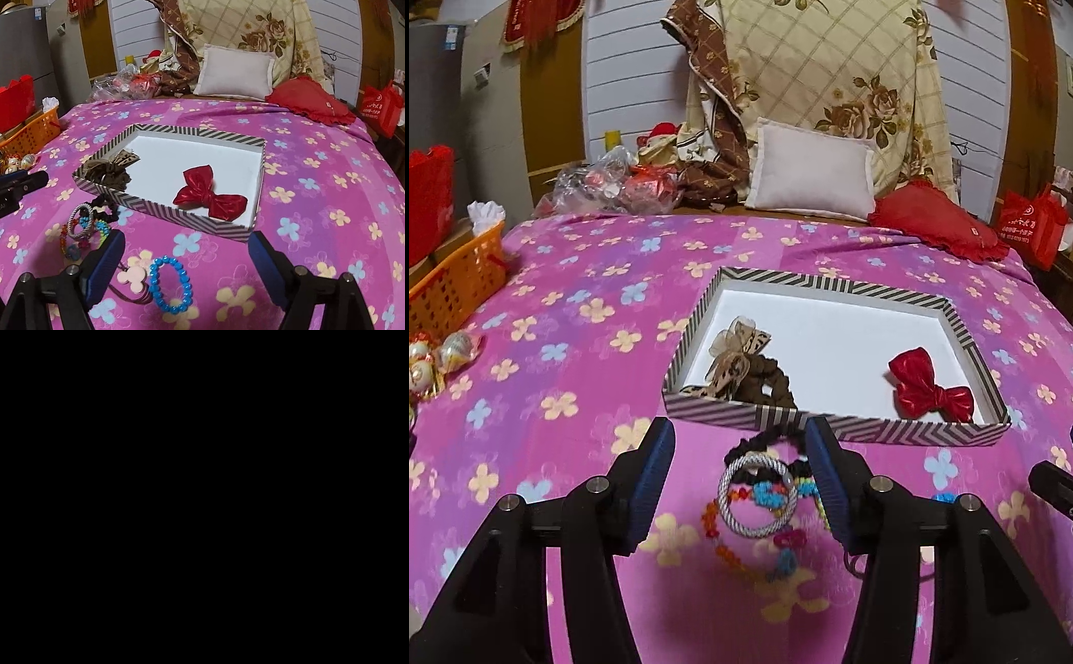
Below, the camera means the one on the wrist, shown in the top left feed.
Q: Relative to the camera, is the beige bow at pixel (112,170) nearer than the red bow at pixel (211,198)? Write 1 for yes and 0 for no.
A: 0
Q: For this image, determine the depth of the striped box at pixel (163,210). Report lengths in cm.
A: Looks like 22.7 cm.
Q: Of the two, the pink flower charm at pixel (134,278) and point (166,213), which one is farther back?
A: Point (166,213), by depth.
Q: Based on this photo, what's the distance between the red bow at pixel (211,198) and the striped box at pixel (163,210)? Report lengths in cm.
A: My estimate is 6.8 cm.
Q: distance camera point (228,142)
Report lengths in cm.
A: It's roughly 39.2 cm from the lens.
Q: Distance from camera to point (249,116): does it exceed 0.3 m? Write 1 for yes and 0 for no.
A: 1
